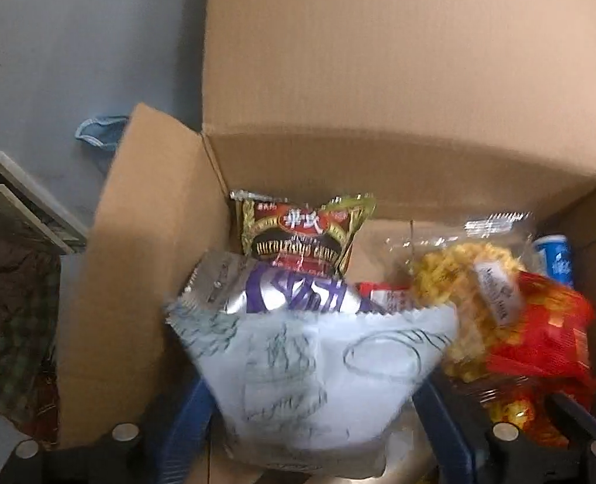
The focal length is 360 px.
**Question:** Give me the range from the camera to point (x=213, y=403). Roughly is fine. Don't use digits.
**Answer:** ten centimetres

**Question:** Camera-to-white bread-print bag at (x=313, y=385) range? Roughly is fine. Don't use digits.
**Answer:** nine centimetres

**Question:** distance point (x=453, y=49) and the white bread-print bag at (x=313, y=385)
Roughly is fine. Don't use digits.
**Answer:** fifteen centimetres

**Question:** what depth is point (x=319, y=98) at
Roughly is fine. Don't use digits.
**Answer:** fifteen centimetres

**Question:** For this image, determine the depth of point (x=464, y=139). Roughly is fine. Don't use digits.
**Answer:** fifteen centimetres

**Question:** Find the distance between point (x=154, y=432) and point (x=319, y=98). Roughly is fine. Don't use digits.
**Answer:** fourteen centimetres

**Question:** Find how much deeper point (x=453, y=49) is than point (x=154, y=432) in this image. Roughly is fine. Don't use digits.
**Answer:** six centimetres

